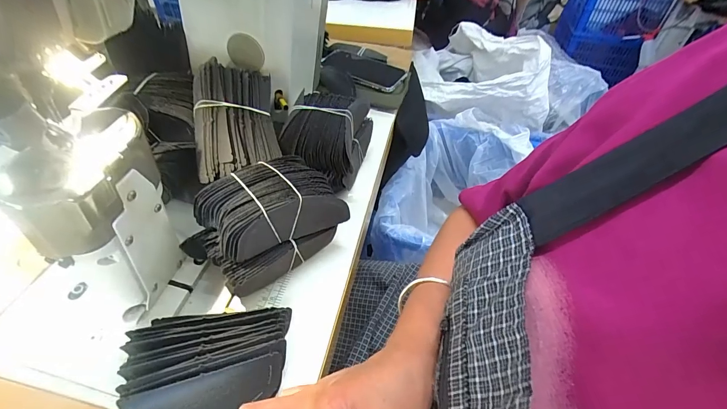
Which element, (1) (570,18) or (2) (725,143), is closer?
(2) (725,143)

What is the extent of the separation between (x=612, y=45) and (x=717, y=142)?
2.307 metres

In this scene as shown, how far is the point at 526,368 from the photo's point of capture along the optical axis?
16.8 cm

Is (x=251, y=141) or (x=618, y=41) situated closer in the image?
(x=251, y=141)

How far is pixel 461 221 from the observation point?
0.388m

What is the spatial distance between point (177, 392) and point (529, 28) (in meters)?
1.294

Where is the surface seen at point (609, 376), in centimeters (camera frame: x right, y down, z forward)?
(11.2, 7.9, 15.8)

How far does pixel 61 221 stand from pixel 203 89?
208 millimetres

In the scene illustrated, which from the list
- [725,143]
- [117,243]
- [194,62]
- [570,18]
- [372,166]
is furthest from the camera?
[570,18]

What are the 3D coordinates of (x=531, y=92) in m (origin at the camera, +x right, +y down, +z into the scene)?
(0.405, -0.271, 0.835)

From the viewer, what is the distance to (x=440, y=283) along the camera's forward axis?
31.8cm

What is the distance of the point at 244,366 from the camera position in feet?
0.947

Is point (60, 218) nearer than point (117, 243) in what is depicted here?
Yes

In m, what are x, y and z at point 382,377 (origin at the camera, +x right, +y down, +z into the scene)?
(0.013, 0.115, 0.230)

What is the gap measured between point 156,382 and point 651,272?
341 mm

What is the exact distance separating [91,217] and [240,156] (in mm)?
165

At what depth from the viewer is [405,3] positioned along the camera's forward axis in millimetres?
1114

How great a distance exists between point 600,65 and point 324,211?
7.690 ft

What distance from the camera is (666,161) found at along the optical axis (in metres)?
0.184

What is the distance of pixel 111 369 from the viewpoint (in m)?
0.294

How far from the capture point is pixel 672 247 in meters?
0.164

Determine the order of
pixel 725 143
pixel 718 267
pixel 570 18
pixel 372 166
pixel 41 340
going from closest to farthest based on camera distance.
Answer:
pixel 718 267
pixel 725 143
pixel 41 340
pixel 372 166
pixel 570 18

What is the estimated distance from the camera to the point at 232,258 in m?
0.311
